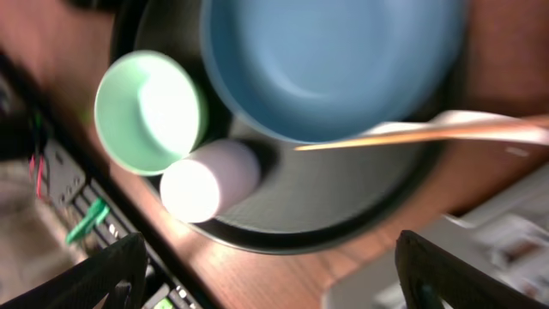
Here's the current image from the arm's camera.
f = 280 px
**Question:** Looking at the gripper, is the blue bowl at (x=334, y=60) off to its left or its right?
Options: left | right
**Answer:** right

**Question:** Report the distance the blue bowl at (x=334, y=60) lies ahead of the fingertips along the gripper's heading.
Options: 12.6 cm | 21.1 cm
**Answer:** 21.1 cm

